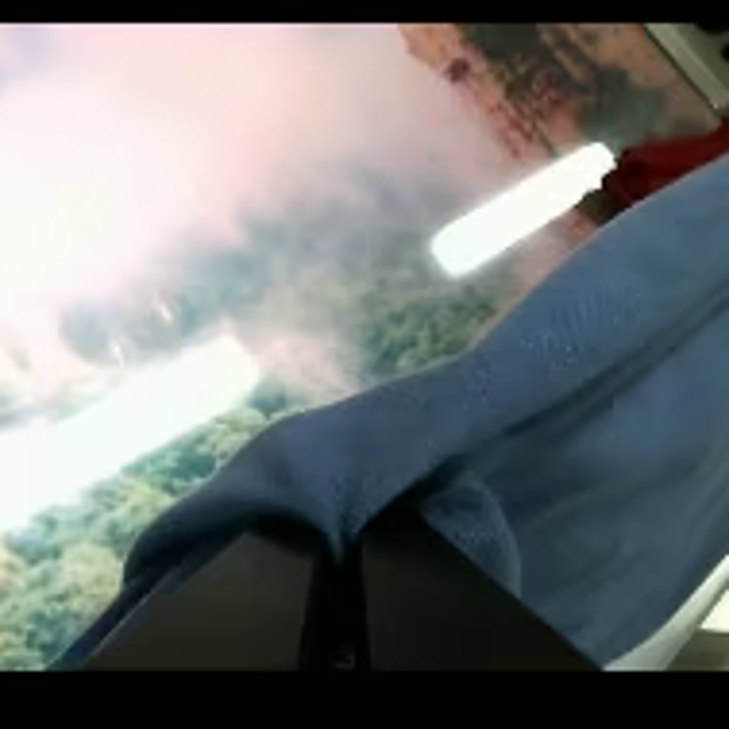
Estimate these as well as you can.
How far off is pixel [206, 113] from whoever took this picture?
78.4 centimetres.
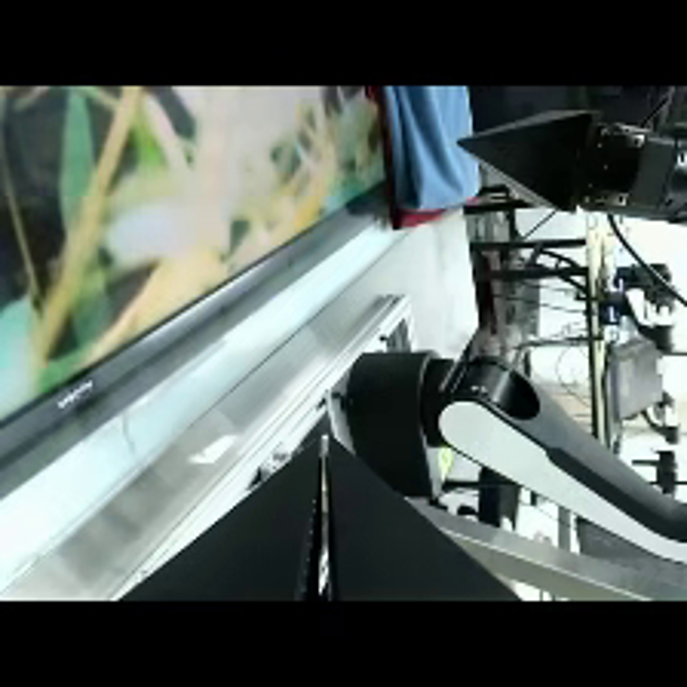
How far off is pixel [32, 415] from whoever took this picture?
39.2 centimetres.
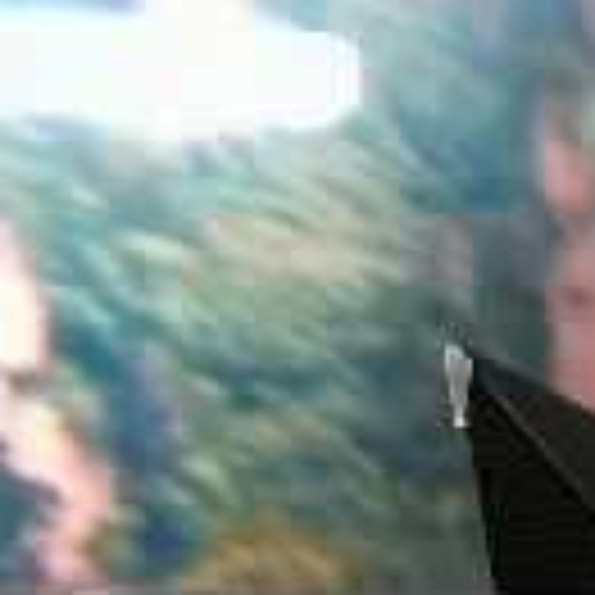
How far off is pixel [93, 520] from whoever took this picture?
44.5 centimetres.
